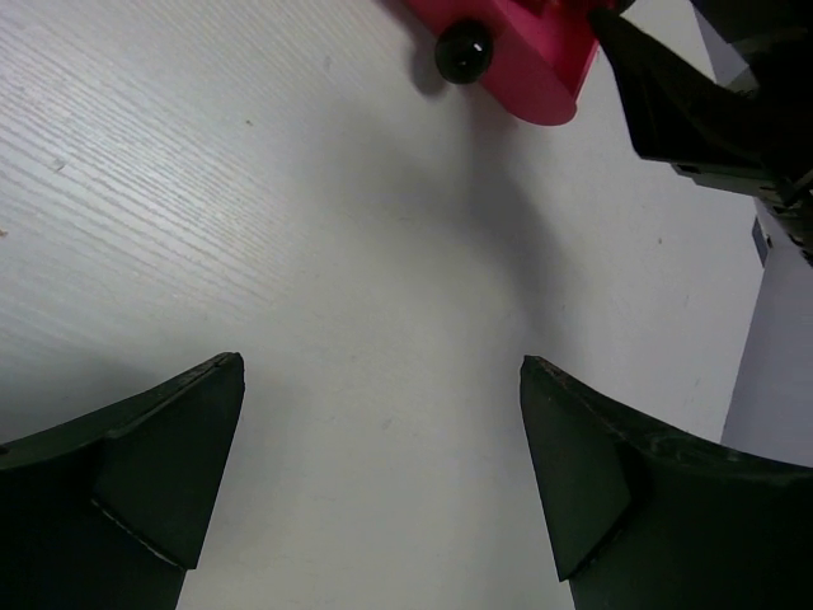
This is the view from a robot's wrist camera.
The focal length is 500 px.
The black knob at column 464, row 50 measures 3.0 cm across.
